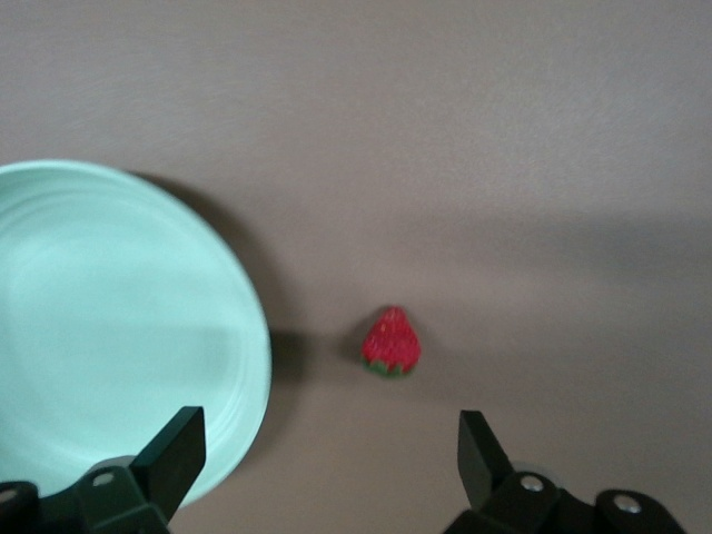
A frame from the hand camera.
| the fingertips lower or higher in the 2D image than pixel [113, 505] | higher |
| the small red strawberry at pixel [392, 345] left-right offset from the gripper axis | 2.7cm right |
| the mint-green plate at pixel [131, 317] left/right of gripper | left |
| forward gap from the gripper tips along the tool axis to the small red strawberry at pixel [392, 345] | 6.1cm |
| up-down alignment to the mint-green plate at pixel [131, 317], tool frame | 3.0cm up |
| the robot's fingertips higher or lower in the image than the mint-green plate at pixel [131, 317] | lower |
